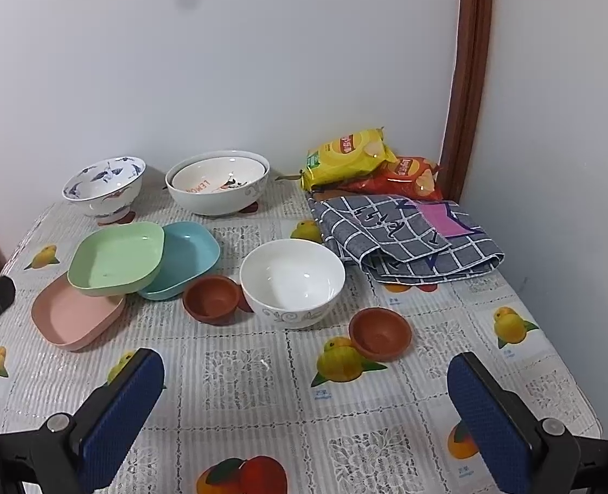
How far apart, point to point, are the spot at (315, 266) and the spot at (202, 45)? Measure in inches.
19.0 in
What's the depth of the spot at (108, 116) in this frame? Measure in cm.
58.1 cm
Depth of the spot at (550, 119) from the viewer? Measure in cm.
44.3 cm
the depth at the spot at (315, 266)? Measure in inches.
16.8 in
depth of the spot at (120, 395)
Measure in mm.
78 mm
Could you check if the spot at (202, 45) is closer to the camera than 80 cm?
yes
